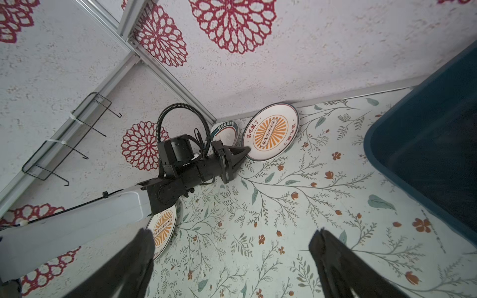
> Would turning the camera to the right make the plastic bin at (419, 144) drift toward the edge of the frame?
no
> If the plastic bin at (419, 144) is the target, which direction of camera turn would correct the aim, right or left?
right
